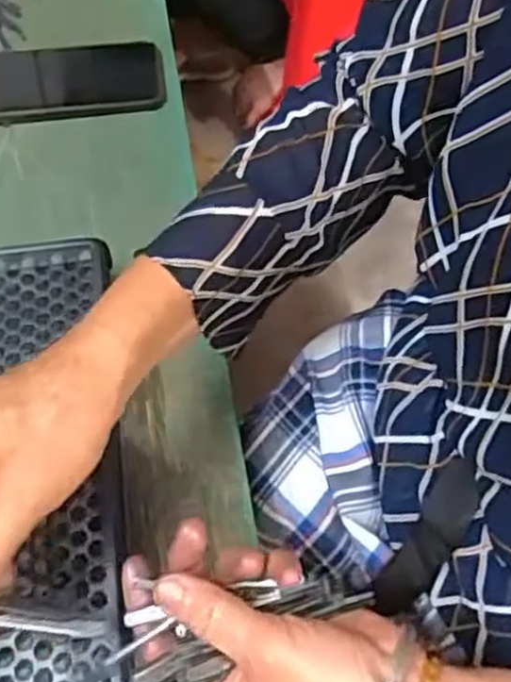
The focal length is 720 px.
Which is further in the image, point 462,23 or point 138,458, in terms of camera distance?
point 138,458

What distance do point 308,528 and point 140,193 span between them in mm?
292

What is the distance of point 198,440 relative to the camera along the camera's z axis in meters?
0.47

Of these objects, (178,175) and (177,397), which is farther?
(178,175)

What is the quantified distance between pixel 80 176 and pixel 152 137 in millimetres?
68

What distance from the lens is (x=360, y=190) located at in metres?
0.39

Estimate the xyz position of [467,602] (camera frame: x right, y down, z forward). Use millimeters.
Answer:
(118, 144, 425)

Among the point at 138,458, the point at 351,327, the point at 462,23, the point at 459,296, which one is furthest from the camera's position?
the point at 351,327

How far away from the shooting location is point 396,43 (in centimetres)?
34.0

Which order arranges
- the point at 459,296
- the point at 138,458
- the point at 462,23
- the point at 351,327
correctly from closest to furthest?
the point at 462,23, the point at 459,296, the point at 138,458, the point at 351,327

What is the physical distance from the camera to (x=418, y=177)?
0.41m

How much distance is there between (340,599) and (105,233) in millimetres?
351

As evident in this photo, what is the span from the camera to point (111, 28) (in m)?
0.63

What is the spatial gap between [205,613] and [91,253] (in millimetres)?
230

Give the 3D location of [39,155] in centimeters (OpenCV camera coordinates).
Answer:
(-18.0, -15.4, 58.5)

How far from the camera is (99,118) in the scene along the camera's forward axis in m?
0.59

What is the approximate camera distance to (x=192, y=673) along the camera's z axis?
12.81 inches

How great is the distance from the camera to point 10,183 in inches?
22.68

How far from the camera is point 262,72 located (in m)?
1.17

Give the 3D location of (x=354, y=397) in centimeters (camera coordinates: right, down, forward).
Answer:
(6.6, 3.6, 49.5)

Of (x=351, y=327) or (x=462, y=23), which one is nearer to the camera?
(x=462, y=23)

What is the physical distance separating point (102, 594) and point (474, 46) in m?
0.31

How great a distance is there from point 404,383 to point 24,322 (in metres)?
0.23
